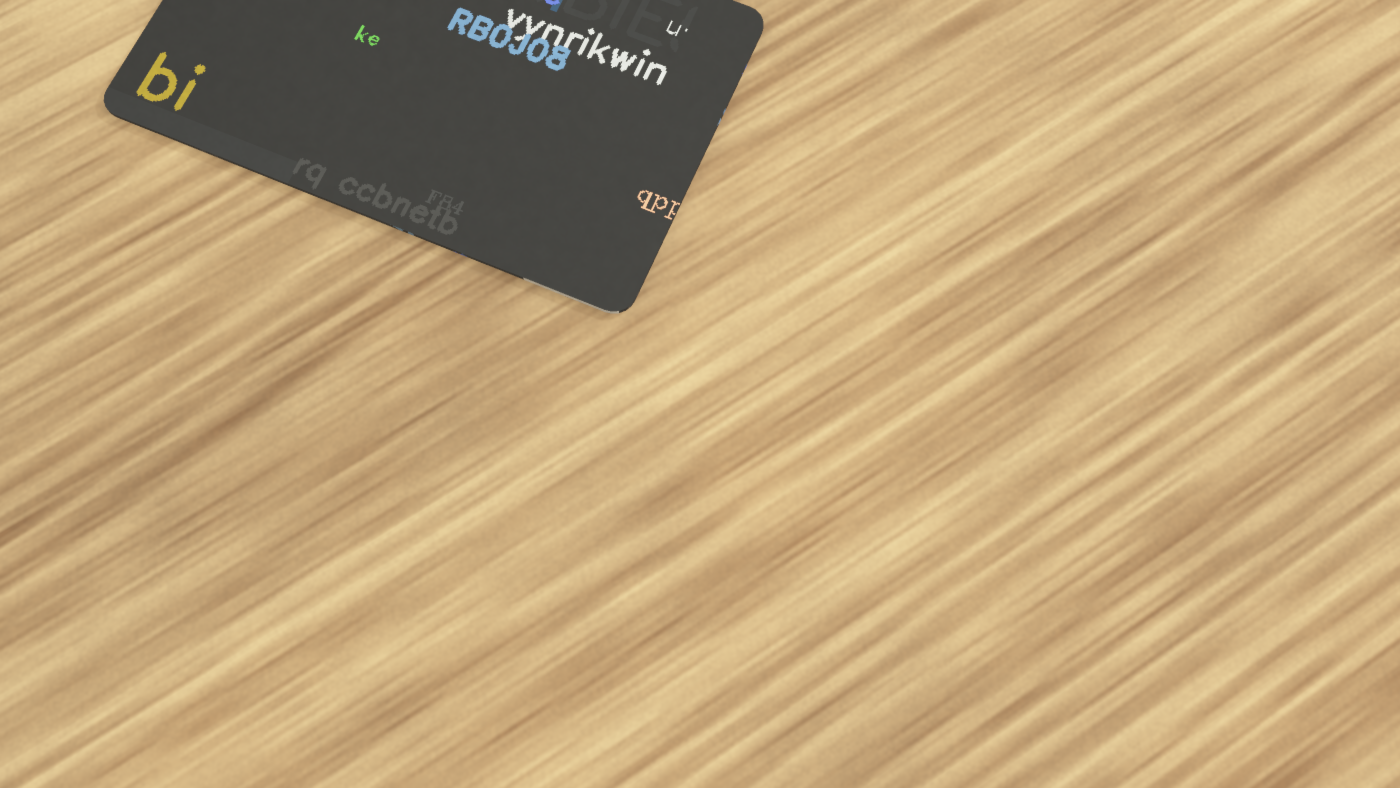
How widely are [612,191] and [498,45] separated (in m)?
0.030

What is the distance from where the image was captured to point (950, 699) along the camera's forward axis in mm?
199

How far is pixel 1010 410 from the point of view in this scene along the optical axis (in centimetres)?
21.2

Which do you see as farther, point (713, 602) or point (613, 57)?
point (613, 57)

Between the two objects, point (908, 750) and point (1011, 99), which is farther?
point (1011, 99)

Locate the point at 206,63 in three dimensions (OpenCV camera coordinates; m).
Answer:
(-0.074, -0.050, 0.229)

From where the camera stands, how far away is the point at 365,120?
22.6cm

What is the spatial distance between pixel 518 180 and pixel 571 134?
0.035 feet

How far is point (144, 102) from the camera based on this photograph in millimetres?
227

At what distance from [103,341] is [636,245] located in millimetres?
76

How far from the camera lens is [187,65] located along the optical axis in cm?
22.9

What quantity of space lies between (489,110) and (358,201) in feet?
0.077

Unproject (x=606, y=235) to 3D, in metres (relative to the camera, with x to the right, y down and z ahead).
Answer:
(-0.013, -0.023, 0.220)

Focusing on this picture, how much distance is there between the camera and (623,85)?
228 mm

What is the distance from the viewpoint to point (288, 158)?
0.224 meters

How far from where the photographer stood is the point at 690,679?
0.200 metres
